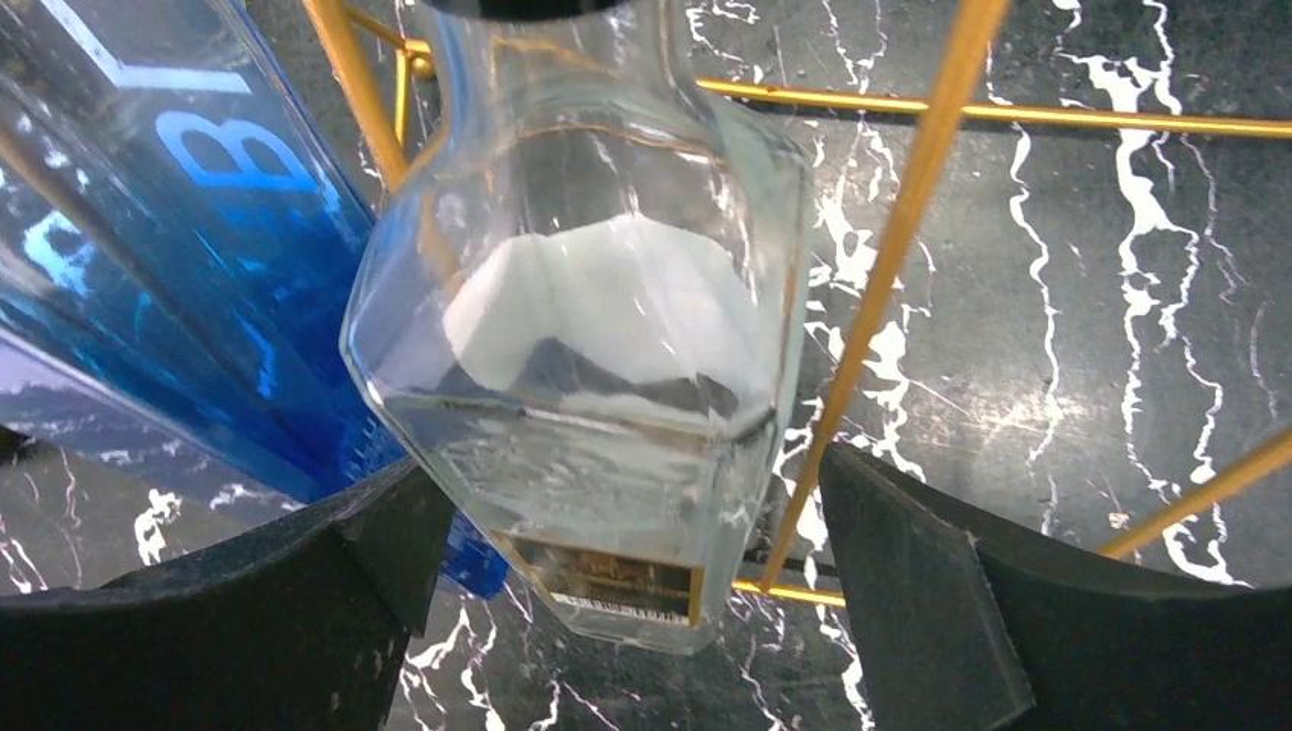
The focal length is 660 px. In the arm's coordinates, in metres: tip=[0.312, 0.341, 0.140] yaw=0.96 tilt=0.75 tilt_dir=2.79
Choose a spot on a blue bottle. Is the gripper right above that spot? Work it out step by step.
Blue bottle: pixel (177, 110)
Spot straight below the gripper: (612, 450)
Gap right in the image ≈ -0.071 m
Gap up in the image ≈ 0.070 m
Image right, in the arm's axes = (cos(yaw), sin(yaw)) = (cos(0.96), sin(0.96)) = (0.574, 0.819)
Image up, in the arm's axes = (-sin(yaw), cos(yaw)) = (-0.819, 0.574)
Move = gap right × image right + gap up × image up = -0.071 × (0.574, 0.819) + 0.070 × (-0.819, 0.574) = (-0.098, -0.018) m
Goal = tip + move = (0.312, 0.341) + (-0.098, -0.018) = (0.214, 0.323) m
Length of the move = √((-0.098)² + (-0.018)²) = 0.100 m
Lined up (within 0.02 m)? 0.100 ≥ 0.02, so no
